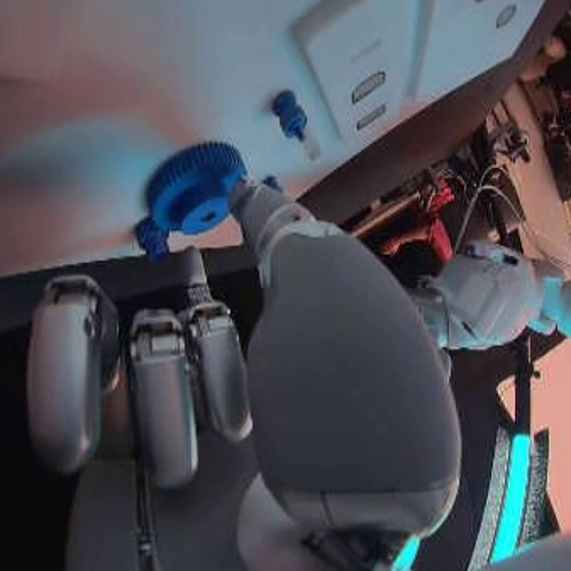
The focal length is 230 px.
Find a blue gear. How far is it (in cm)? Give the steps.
Location: (190, 190)
Opposite edges: (150, 209), (245, 168)
Size in the image = sqrt((245 - 150)^2 + (209 - 168)^2) = 103 px
Real size ≈ 5.7 cm
Distance from the camera = focal length * real size / size in the image = 230 * 5.7 / 103 = 12.7 cm
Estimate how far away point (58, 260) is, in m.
0.113
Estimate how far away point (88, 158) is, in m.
0.073
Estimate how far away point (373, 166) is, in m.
0.280
